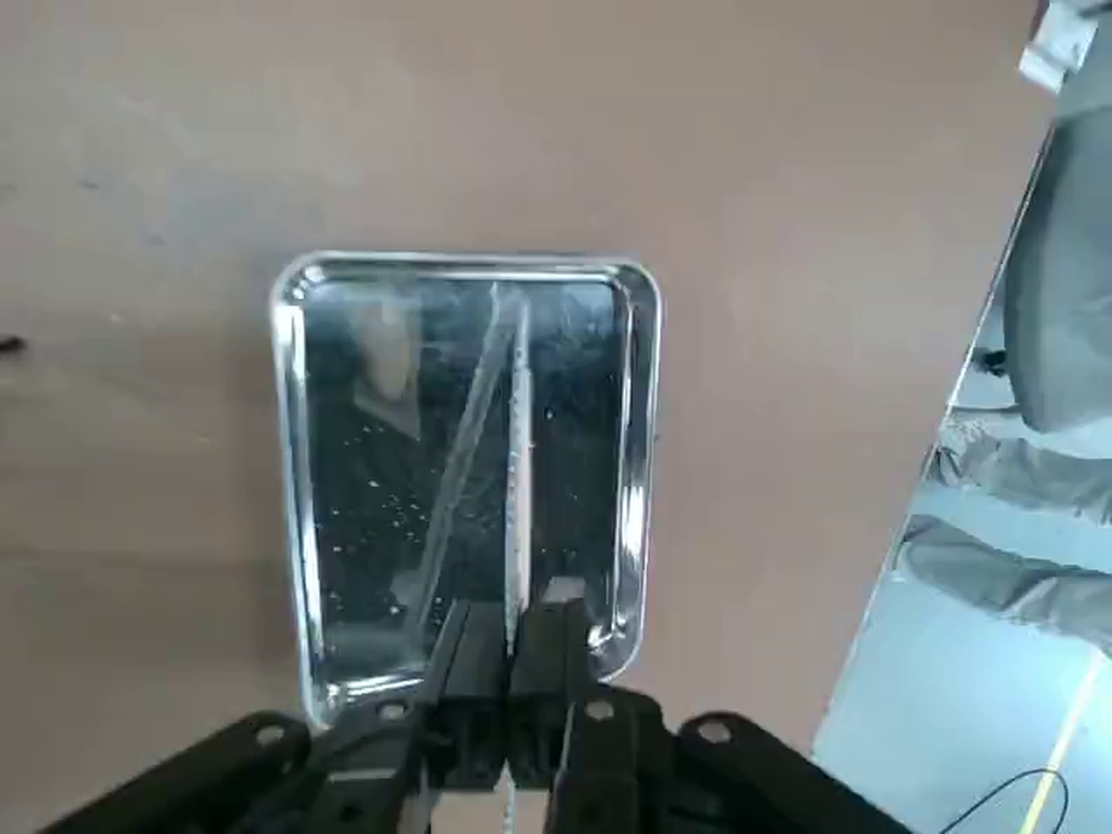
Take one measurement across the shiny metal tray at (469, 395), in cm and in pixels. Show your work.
Real size ≈ 21.3 cm
Edges: (285, 492), (649, 463)
Size in the image = √((649 − 285)² + (492 − 463)²) = 365 px
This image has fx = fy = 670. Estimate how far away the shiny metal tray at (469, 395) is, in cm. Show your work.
Distance from the camera = focal length × real size / size in the image = 670 × 21.3 / 365 = 39.1 cm
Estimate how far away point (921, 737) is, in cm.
197.4
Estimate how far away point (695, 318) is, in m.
0.42
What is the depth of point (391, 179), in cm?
33.6
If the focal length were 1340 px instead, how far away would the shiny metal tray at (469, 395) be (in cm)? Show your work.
Distance from the camera = focal length × real size / size in the image = 1340 × 21.3 / 365 = 78.2 cm
